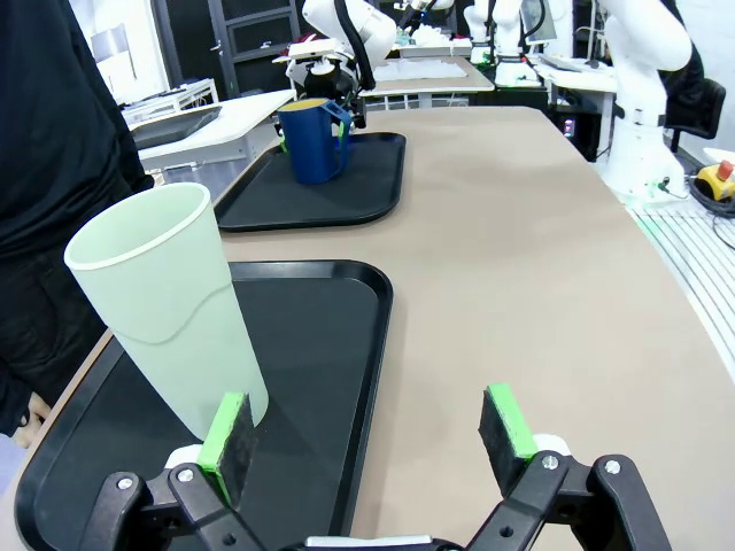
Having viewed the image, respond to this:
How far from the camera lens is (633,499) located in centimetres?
7.3

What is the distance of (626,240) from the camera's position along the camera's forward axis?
40.9 cm

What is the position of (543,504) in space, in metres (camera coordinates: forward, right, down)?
(0.078, 0.040, 0.049)

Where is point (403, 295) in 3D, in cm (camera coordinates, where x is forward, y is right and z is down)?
(37.6, 3.4, 1.1)

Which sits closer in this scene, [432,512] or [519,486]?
[519,486]

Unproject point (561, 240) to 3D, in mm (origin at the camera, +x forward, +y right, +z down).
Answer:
(423, 214, -47)

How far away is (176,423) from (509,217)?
1.345ft

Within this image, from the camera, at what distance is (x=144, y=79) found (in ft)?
14.090

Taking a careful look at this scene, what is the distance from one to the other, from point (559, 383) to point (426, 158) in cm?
46.5

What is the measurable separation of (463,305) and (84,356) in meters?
0.413

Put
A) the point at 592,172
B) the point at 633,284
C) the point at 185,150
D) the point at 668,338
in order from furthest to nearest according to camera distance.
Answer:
1. the point at 185,150
2. the point at 592,172
3. the point at 633,284
4. the point at 668,338

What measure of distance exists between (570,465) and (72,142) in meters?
0.527

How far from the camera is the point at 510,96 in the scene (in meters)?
1.663

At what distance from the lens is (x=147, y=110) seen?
3.301m

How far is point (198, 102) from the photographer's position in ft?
12.109

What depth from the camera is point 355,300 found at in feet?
1.230

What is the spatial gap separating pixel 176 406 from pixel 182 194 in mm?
129

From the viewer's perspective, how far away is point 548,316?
1.086 ft

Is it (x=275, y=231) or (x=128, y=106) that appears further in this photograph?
(x=128, y=106)

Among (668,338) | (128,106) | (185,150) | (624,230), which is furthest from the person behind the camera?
(128,106)

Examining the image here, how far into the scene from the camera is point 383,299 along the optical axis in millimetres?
360

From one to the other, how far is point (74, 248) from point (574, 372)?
334 millimetres

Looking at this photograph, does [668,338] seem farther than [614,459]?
Yes
